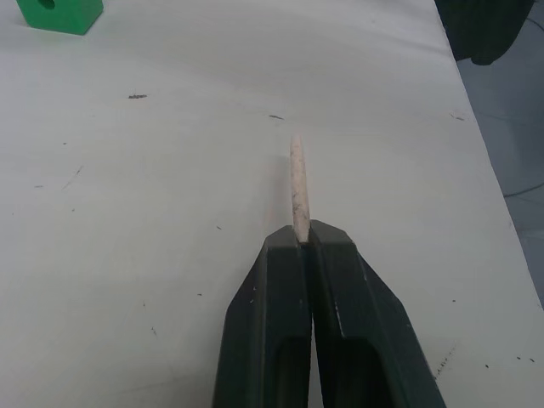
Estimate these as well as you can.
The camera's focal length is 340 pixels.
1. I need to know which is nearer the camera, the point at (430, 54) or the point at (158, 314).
the point at (158, 314)
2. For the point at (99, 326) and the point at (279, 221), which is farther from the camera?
the point at (279, 221)
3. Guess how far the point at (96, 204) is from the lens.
11.2 centimeters
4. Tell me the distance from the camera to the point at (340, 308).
6.1 centimeters
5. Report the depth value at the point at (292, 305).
6.2 centimeters
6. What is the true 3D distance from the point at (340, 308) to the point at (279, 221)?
5.7 centimeters
